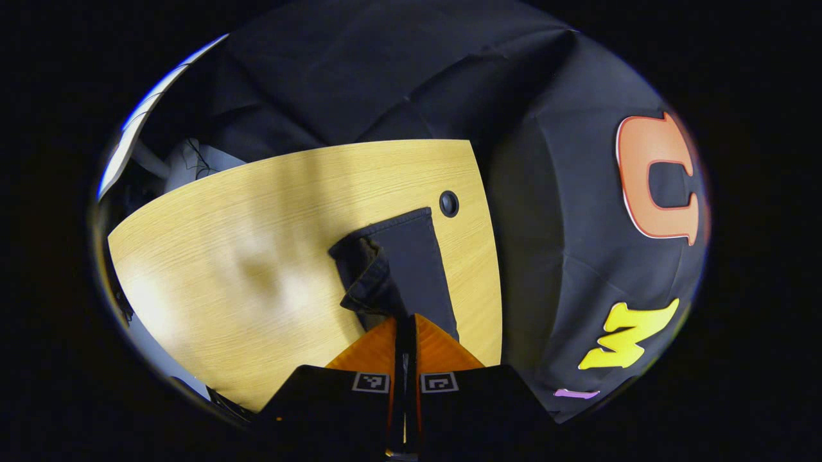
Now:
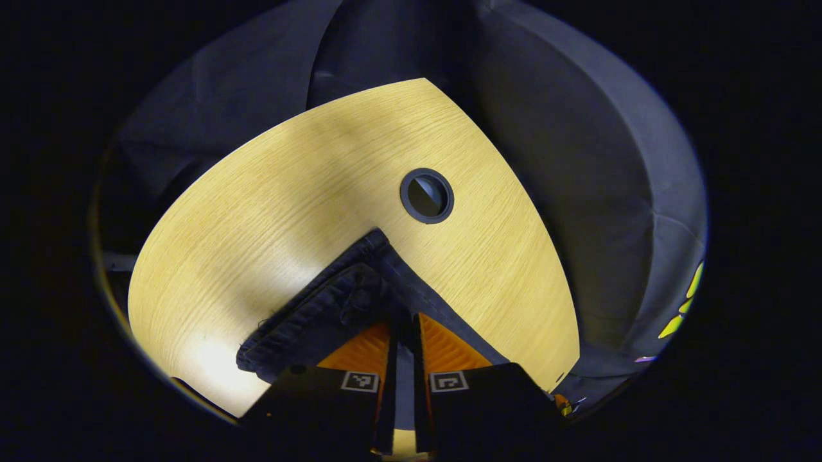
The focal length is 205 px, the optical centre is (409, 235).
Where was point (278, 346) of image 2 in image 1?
[357, 250]
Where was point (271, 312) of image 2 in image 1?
[360, 230]
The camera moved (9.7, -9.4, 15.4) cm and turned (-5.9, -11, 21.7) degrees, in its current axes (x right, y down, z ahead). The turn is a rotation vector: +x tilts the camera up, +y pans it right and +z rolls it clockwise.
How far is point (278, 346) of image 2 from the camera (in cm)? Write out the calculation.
Same point in image 1: (357, 250)
Lens distortion: too large to triangulate
Estimated depth ~ 11.9 cm
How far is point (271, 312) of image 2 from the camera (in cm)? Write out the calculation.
Same point in image 1: (360, 230)
Lens distortion: too large to triangulate
Estimated depth ~ 13.2 cm
